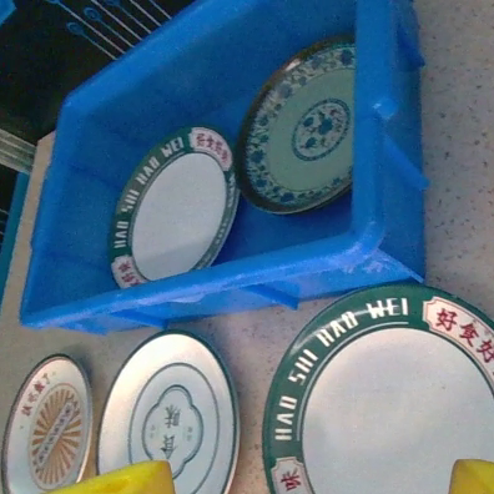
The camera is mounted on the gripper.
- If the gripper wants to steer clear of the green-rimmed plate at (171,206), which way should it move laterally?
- Right
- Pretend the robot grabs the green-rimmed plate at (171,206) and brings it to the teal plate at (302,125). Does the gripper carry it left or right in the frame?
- Right
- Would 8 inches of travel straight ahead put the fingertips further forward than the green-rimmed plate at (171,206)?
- No
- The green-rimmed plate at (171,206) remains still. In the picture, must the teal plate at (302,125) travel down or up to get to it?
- Down
